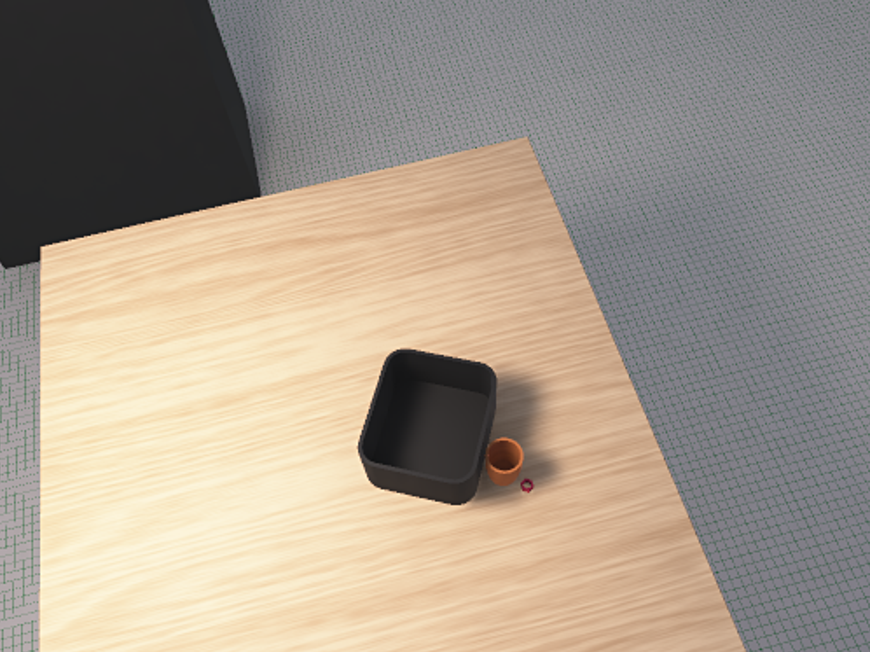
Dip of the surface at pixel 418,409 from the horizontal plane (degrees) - 0 degrees
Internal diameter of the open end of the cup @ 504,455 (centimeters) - 4 cm
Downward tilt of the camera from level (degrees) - 58 degrees
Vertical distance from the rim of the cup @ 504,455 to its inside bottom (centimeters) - 6 cm
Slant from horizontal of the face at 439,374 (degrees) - 90 degrees
